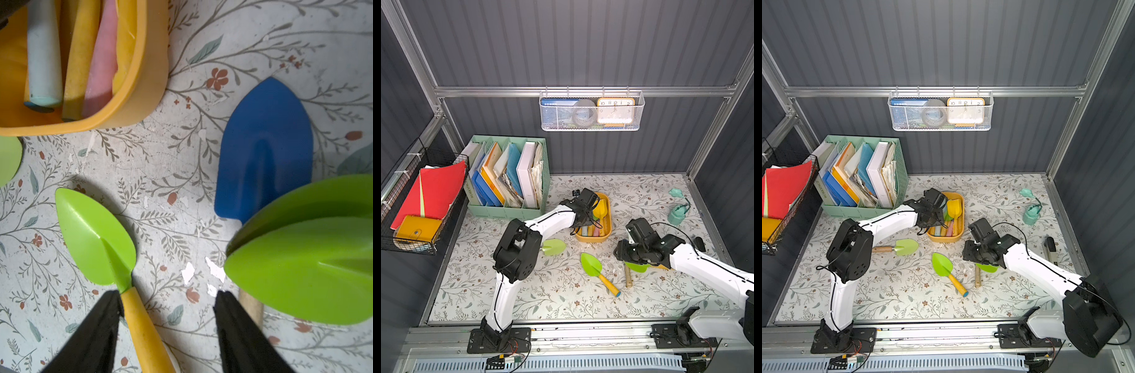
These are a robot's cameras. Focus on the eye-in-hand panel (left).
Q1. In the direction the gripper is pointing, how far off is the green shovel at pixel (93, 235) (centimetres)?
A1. approximately 10.4 centimetres

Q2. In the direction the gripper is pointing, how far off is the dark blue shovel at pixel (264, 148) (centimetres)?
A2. approximately 8.2 centimetres

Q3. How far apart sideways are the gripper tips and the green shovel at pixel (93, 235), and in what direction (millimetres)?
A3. 78 millimetres to the left

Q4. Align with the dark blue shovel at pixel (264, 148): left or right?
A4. right

